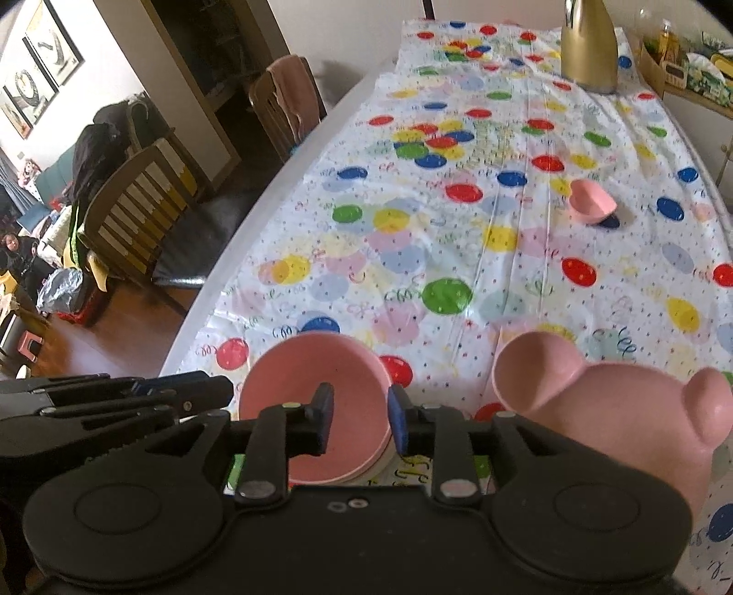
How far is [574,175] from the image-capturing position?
1.260 feet

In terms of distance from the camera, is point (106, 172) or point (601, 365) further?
point (106, 172)

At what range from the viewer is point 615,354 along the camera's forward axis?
0.851ft

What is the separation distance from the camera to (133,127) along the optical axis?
138.2cm

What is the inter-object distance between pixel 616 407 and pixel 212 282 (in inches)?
19.78

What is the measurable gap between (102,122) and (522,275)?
79.49 inches

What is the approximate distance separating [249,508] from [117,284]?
7.878 ft

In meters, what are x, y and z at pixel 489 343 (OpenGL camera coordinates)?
(0.123, -0.030, -0.305)

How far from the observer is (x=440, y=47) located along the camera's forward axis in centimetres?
70.4

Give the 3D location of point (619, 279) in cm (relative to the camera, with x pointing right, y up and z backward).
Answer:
(28.4, 3.5, -29.4)

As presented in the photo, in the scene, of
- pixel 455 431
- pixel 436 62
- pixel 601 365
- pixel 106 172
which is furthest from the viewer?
pixel 106 172

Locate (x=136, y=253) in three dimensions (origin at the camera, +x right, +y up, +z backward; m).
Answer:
(-0.806, 0.208, -1.028)

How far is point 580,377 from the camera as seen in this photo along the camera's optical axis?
0.218 meters

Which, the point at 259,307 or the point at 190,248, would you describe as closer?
the point at 259,307

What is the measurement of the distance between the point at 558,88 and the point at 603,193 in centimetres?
36.0

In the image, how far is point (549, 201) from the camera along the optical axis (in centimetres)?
37.1

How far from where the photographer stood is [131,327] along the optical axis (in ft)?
5.258

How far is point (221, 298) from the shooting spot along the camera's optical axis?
1.426 feet

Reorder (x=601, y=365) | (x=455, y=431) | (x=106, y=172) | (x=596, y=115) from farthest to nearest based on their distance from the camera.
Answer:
(x=106, y=172)
(x=596, y=115)
(x=601, y=365)
(x=455, y=431)

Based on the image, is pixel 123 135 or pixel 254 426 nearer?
pixel 254 426

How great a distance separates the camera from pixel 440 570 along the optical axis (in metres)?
0.038

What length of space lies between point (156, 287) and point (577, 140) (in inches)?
51.77

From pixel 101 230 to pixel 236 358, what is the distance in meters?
0.983
